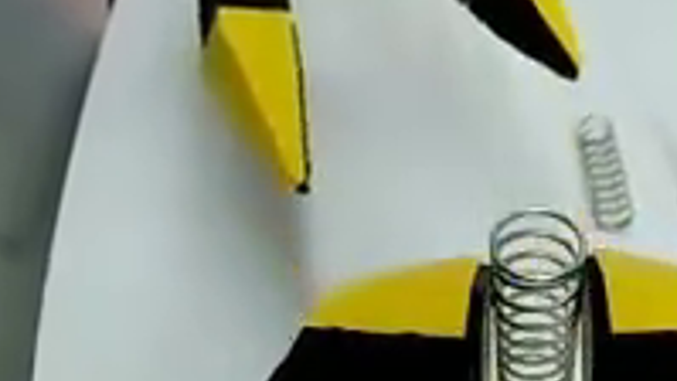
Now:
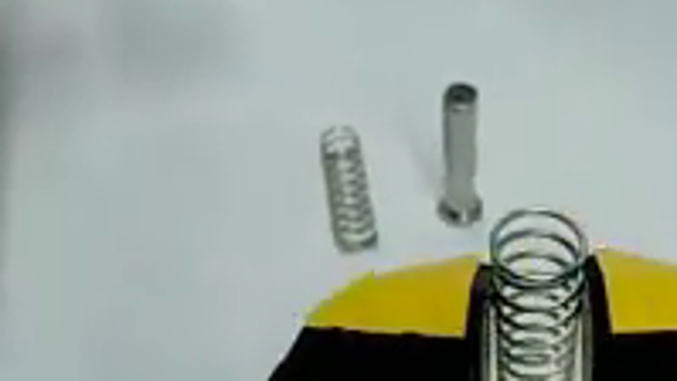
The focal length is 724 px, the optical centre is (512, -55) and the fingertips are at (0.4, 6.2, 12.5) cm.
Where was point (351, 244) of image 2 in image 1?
[606, 224]
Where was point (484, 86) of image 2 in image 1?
out of view
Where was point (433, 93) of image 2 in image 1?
out of view
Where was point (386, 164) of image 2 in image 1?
[638, 154]
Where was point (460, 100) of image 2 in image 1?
out of view
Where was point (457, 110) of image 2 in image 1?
out of view
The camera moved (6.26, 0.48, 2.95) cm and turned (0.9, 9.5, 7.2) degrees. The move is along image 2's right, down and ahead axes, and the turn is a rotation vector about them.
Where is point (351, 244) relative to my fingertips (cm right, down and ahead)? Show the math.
Match in image 1: (606, 224)
Lens distortion: too large to triangulate
Estimated depth ≈ 23.2 cm
Right of the camera ≈ -5.6 cm
Down from the camera ≈ 10.4 cm
Offset = (right, down, depth) - fingertips = (-5.6, 10.4, 23.2) - (0.4, 6.2, 12.5) = (-6.0, 4.2, 10.7) cm
Between the fingers? no
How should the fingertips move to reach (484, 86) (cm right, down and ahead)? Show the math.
Match in image 1: out of view, so can't triangulate
Estimated depth ≈ 31.9 cm
Right of the camera = (x - centre x) * depth / focal length = (484 - 512) * 31.9 / 724 = -1.2 cm
Down from the camera = (y - centre y) * depth / focal length = (86 - (-55)) * 31.9 / 724 = 6.2 cm
Offset = (right, down, depth) - fingertips = (-1.2, 6.2, 31.9) - (0.4, 6.2, 12.5) = (-1.6, 0.0, 19.4) cm
Between the fingers? no
